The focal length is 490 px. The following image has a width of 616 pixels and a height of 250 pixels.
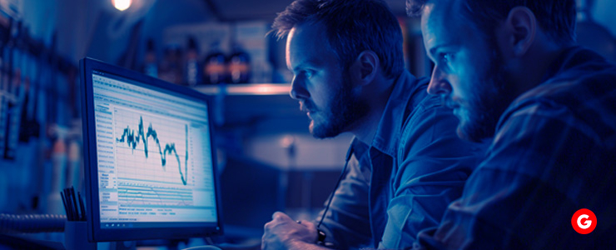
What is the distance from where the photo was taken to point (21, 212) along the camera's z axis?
1.46m

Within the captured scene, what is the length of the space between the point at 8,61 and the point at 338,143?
156 cm

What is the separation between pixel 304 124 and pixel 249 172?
0.93 m

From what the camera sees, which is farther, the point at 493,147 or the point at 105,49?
the point at 105,49

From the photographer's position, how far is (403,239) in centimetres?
69

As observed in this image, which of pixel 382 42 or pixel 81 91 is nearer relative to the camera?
pixel 81 91

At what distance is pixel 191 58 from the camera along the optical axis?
2.34 m

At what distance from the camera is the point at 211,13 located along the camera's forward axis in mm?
2535

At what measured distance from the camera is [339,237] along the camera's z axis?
3.80ft

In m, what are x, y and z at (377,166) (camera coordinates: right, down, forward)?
(0.14, 0.09, 1.02)

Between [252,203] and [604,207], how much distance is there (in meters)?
1.38

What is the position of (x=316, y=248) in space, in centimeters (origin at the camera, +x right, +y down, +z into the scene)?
(1, 19, 77)

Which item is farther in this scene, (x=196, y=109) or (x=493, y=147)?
(x=196, y=109)

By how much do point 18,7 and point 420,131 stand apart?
1463 mm

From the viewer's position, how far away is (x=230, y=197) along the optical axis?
5.28ft

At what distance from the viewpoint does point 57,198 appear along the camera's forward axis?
5.15 ft

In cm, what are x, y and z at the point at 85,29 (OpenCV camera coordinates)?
(-97, -42, 213)

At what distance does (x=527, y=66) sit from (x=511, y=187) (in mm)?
177

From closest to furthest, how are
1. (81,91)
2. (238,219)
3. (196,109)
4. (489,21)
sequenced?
(489,21) < (81,91) < (196,109) < (238,219)

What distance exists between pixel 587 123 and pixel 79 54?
81.8 inches

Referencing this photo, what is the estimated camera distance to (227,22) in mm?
2615

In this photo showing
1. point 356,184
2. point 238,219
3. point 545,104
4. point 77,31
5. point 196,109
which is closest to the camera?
point 545,104

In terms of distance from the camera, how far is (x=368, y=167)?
3.93 ft
